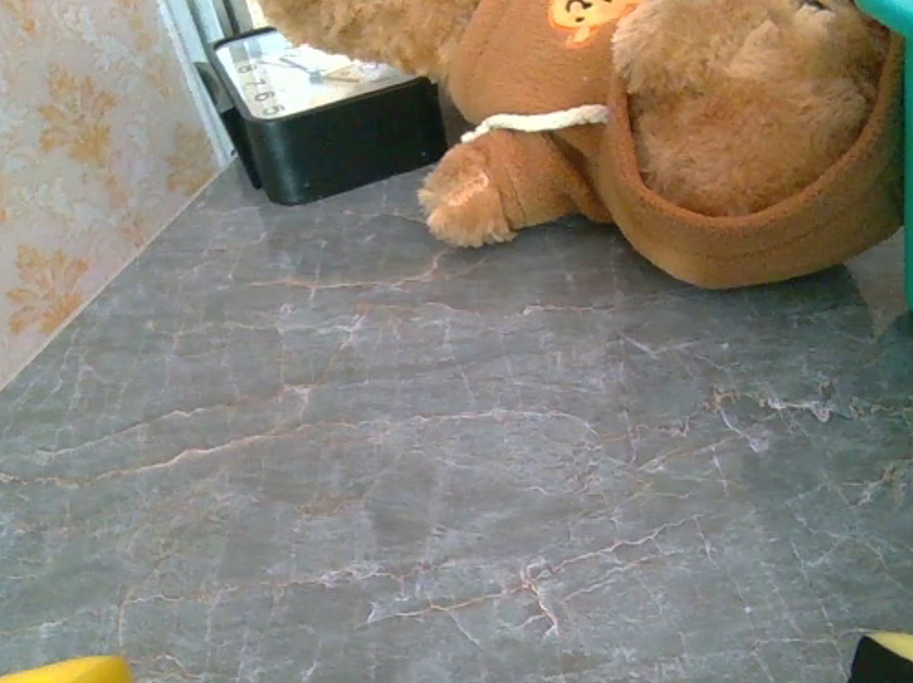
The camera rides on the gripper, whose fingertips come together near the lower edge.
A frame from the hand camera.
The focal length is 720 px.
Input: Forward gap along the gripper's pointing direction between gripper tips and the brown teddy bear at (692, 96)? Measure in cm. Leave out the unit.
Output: 18.2
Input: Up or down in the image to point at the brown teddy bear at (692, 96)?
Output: up
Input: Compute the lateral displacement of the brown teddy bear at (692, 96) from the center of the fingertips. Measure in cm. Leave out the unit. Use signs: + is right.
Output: 6.4
